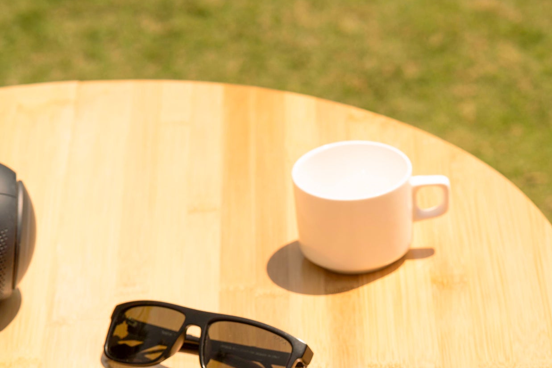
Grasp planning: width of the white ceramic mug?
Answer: ~11.5 cm
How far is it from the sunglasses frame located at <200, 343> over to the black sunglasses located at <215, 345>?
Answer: ~1.1 cm
